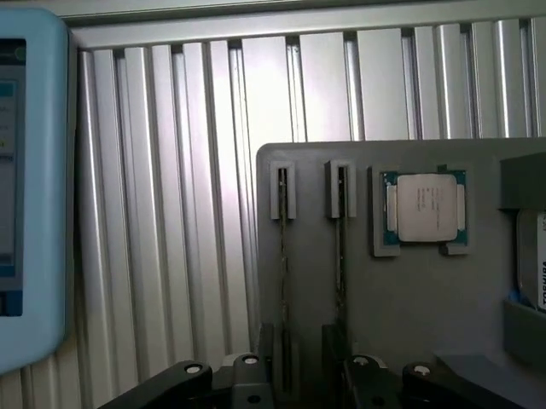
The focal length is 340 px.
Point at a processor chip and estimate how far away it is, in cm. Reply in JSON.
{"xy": [427, 215], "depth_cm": 20.8}
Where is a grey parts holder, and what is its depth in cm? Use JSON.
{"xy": [421, 302], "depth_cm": 22.2}
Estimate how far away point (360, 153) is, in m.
0.222
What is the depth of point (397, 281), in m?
0.222
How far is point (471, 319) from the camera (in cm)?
22.1
